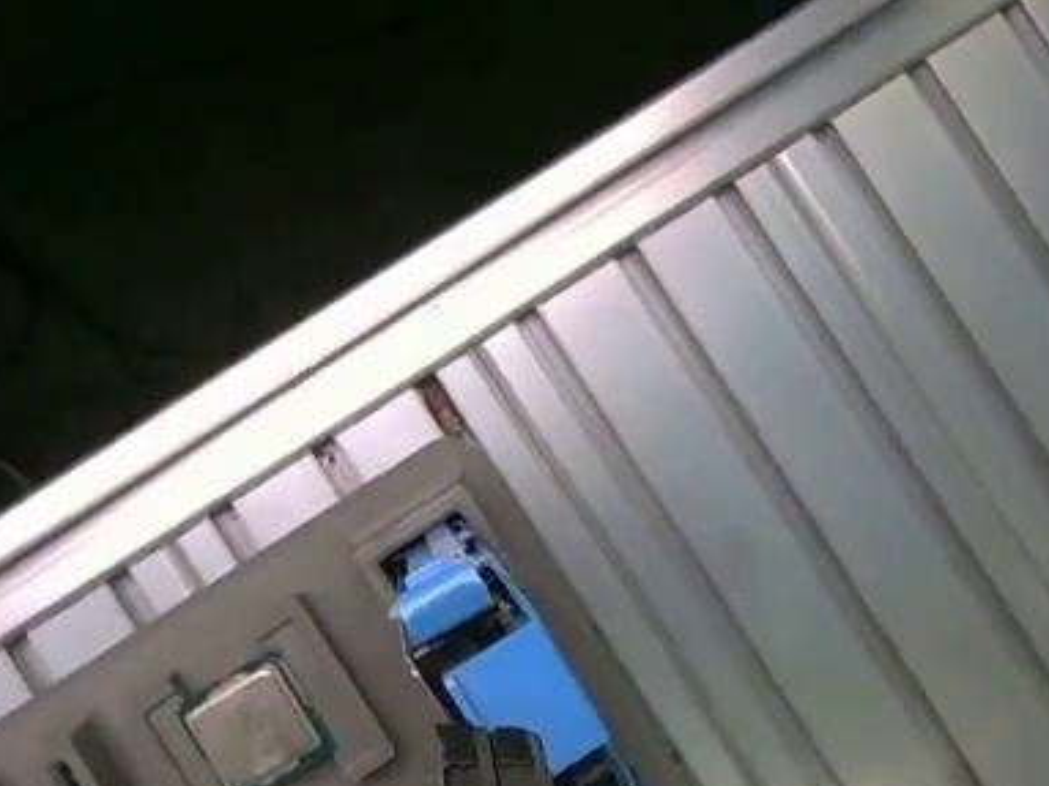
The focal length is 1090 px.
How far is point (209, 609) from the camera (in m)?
0.34
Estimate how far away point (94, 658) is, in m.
0.34
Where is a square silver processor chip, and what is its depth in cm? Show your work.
Position in the image: (253, 729)
Endpoints: (224, 681), (284, 779)
Size in pixels = sqrt((284 - 224)^2 + (779 - 681)^2) = 115 px
True size ≈ 3.5 cm
Depth = focal length * true size / size in pixels = 1090 * 3.5 / 115 = 33.2 cm
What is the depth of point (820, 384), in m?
0.36
